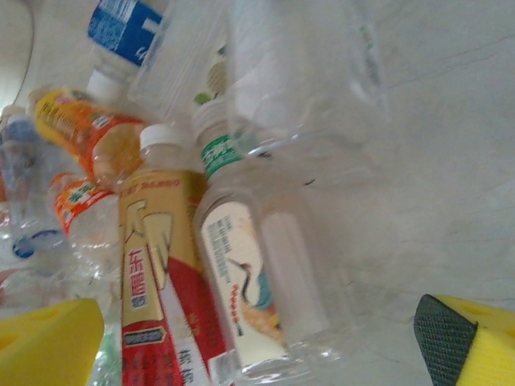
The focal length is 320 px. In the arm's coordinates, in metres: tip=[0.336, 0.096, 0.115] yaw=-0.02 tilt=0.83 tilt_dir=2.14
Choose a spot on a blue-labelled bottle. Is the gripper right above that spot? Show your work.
Blue-labelled bottle: at (121, 24)
Going straight down, the gripper lands at: (354, 285)
Offset right in the image ≈ -0.154 m
Offset up in the image ≈ 0.202 m
Image right, in the arm's axes = (cos(yaw), sin(yaw)) = (cos(-0.02), sin(-0.02)) = (1.000, -0.020)
Image up, in the arm's axes = (-sin(yaw), cos(yaw)) = (0.020, 1.000)
Move = offset right * image right + offset up * image up = -0.154 * (1.000, -0.020) + 0.202 * (0.020, 1.000) = (-0.150, 0.205) m
New position = tip + move = (0.336, 0.096) + (-0.150, 0.205) = (0.186, 0.301) m
Distance to move = sqrt((-0.150)^2 + 0.205^2) = 0.254 m
Lined up (within 0.02 m)? 0.254 >= 0.02, so no
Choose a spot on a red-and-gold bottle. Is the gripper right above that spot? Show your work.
Red-and-gold bottle: at (157, 314)
Going straight down, the gripper lands at: (354, 285)
Offset right in the image ≈ -0.093 m
Offset up in the image ≈ -0.014 m
Image right, in the arm's axes = (cos(yaw), sin(yaw)) = (cos(-0.02), sin(-0.02)) = (1.000, -0.020)
Image up, in the arm's axes = (-sin(yaw), cos(yaw)) = (0.020, 1.000)
Move = offset right * image right + offset up * image up = -0.093 * (1.000, -0.020) + (-0.014) * (0.020, 1.000) = (-0.093, -0.012) m
New position = tip + move = (0.336, 0.096) + (-0.093, -0.012) = (0.243, 0.084) m
Distance to move = sqrt((-0.093)^2 + (-0.012)^2) = 0.094 m
Lined up (within 0.02 m)? 0.094 >= 0.02, so no
